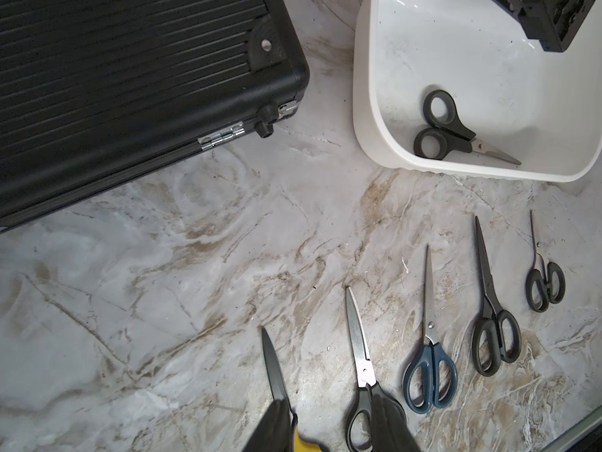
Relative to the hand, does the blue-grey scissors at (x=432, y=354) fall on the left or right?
right
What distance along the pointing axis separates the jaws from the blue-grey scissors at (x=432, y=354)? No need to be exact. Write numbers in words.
fifteen centimetres
